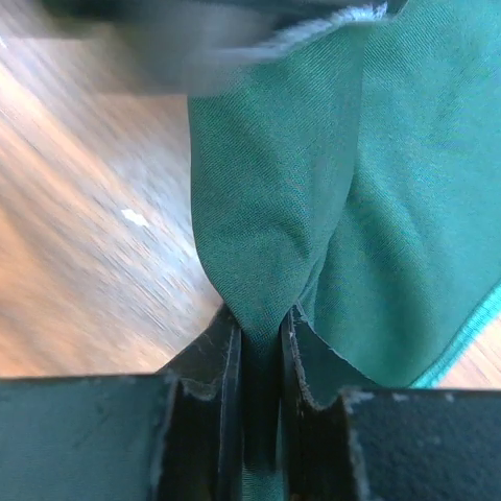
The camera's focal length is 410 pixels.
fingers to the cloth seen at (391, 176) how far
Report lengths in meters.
Looks like 0.064 m.
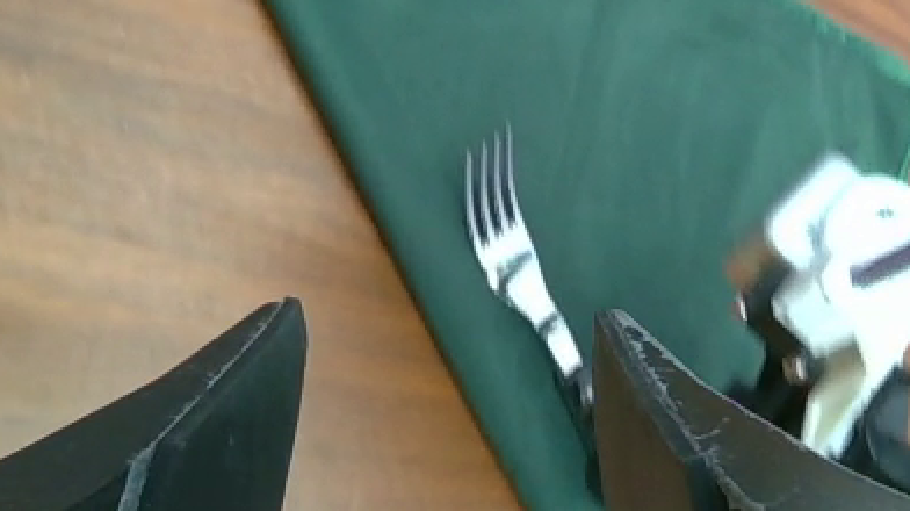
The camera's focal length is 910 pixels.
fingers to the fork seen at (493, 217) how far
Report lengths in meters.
Looks like 0.184 m.
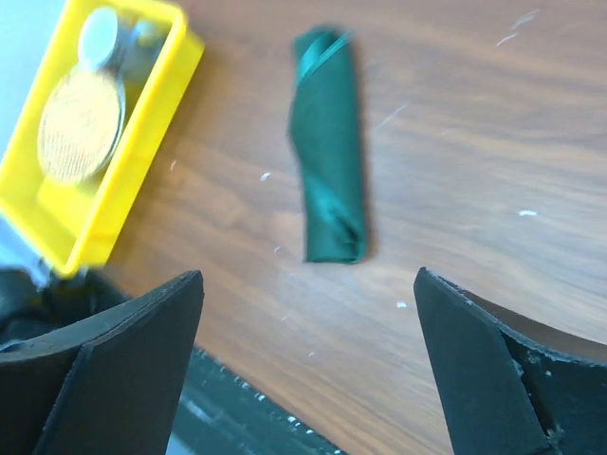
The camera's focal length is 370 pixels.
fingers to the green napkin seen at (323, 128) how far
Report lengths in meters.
Looks like 0.260 m.
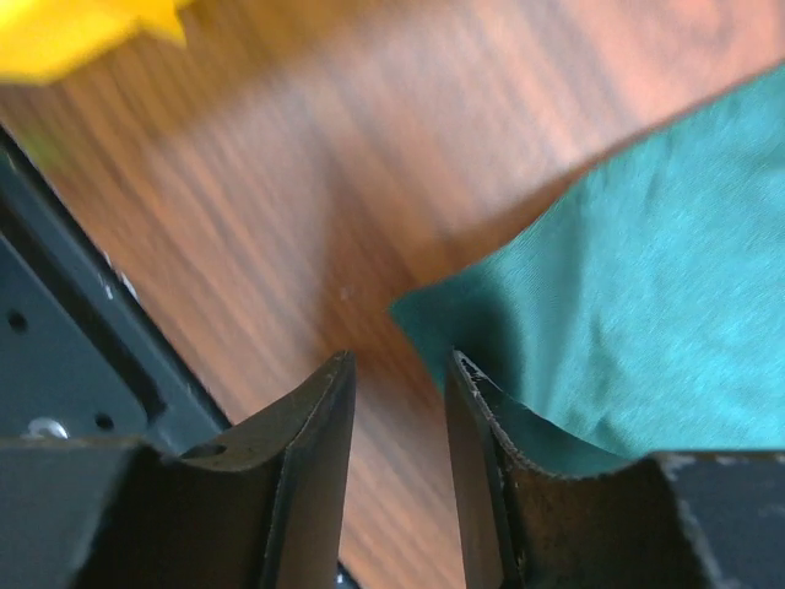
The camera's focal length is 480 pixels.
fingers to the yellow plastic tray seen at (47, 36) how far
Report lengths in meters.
Looks like 0.118 m.
